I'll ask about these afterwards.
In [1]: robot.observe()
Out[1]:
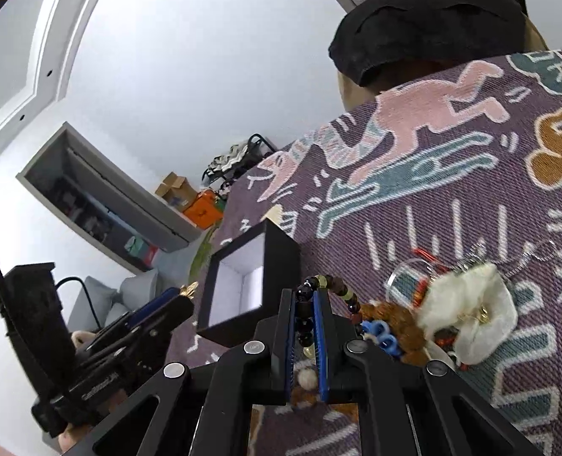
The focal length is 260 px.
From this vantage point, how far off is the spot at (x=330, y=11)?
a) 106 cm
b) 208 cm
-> a)
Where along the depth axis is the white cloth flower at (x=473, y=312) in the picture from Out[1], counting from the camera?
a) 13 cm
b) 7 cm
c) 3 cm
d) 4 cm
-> a)
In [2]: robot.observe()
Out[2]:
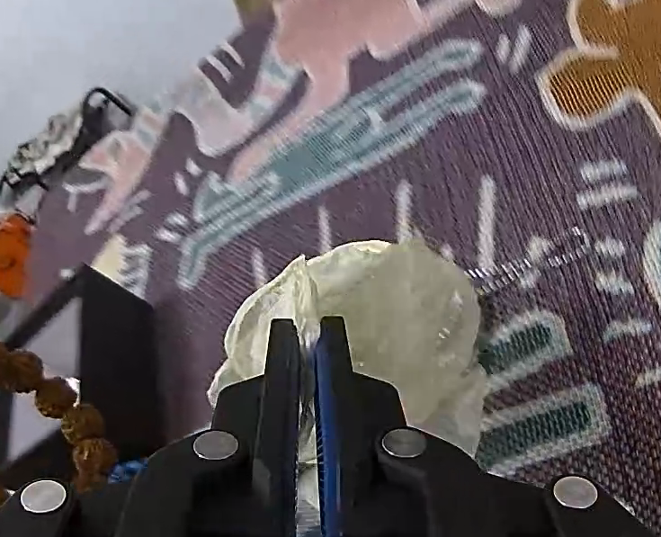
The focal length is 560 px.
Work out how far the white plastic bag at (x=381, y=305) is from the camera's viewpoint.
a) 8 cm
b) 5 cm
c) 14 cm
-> c)
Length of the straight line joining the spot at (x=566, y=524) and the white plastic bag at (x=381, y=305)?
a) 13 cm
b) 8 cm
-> b)
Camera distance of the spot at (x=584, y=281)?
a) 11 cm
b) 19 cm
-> b)
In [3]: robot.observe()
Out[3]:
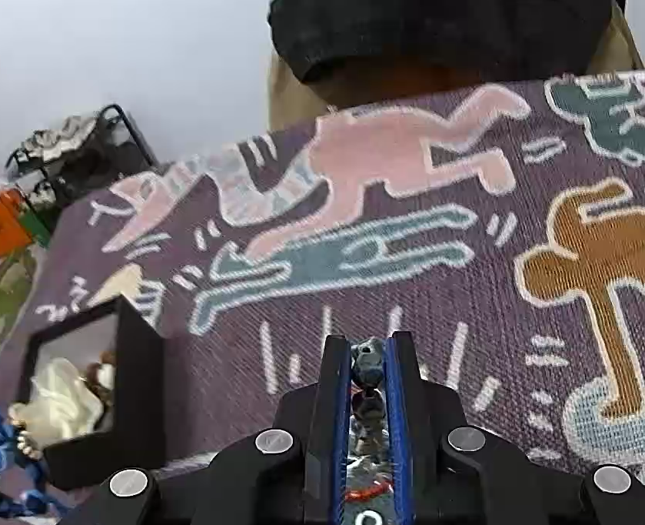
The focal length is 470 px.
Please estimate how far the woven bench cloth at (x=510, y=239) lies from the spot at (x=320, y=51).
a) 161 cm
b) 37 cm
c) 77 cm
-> b)
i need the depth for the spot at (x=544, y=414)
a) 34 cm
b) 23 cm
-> b)
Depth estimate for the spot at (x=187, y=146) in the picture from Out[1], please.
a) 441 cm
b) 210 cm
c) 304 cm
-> b)
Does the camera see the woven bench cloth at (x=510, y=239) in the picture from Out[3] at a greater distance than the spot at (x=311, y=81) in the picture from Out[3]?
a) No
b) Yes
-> a)
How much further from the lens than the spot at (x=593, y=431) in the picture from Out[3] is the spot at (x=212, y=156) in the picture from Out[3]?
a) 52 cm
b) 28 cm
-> b)
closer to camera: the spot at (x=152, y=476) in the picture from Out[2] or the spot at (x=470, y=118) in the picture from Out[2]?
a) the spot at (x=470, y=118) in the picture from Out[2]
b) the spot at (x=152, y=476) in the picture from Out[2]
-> b)
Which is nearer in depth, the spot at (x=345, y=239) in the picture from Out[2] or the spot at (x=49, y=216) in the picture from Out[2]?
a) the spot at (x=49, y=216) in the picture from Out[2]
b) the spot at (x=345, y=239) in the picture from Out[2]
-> b)
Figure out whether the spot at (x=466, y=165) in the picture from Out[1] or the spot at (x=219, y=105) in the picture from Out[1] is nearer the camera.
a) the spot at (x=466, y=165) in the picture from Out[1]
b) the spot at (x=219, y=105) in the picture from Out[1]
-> a)
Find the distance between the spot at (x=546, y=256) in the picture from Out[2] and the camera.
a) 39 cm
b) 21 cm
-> b)
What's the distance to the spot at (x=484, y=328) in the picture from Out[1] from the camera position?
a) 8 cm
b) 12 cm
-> b)
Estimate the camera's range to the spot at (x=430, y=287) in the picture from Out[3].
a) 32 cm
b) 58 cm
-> a)
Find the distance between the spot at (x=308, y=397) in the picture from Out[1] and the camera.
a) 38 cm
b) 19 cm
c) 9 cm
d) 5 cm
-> b)
